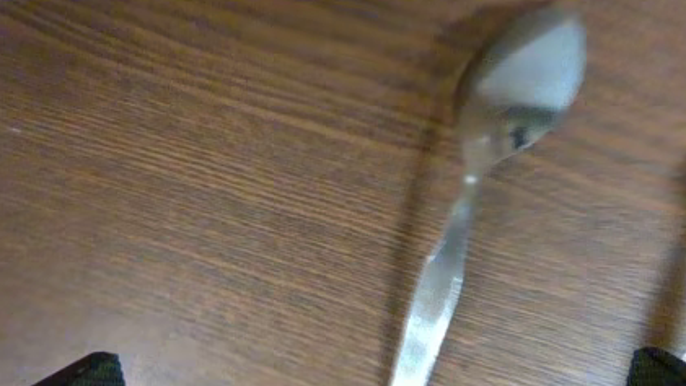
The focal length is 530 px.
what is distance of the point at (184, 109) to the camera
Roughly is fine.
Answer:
The point at (184, 109) sits about 0.15 m away.
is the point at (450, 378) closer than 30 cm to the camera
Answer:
Yep.
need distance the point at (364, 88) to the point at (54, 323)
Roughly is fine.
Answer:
About 0.12 m, straight-line.
